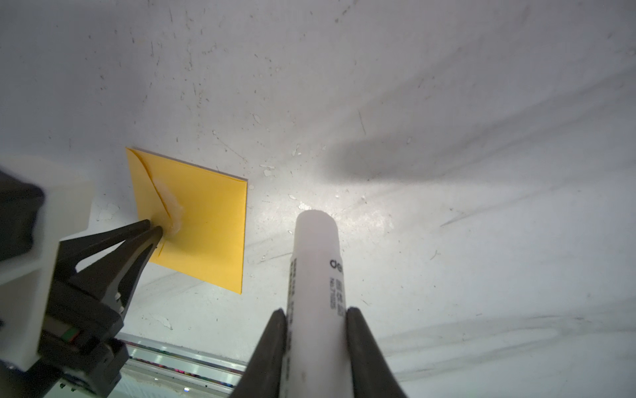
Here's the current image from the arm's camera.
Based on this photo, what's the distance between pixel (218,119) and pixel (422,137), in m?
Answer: About 0.137 m
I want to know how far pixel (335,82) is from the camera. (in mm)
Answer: About 134 mm
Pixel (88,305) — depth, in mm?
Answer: About 133 mm
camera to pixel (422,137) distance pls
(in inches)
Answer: About 5.3 in
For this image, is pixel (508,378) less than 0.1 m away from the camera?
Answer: Nope
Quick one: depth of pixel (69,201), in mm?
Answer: About 101 mm
